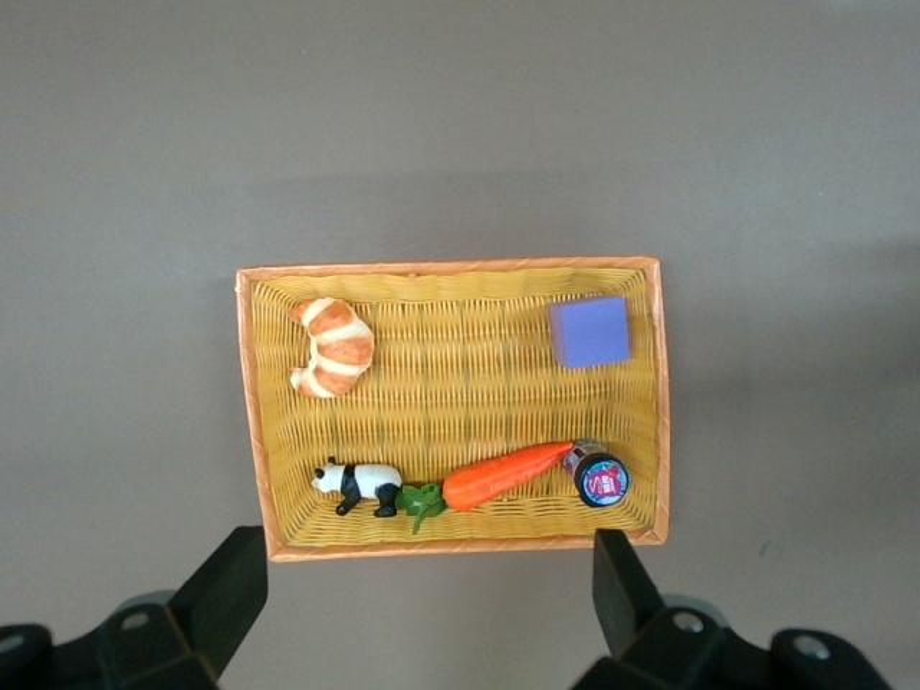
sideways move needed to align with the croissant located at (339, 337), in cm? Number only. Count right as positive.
-10.8
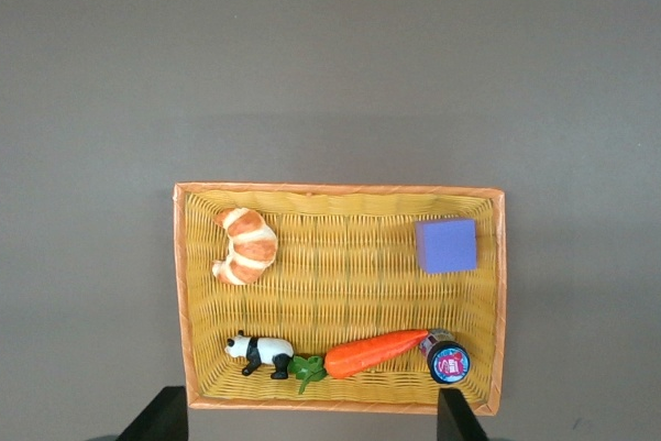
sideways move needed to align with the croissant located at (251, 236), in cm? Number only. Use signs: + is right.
-9.8
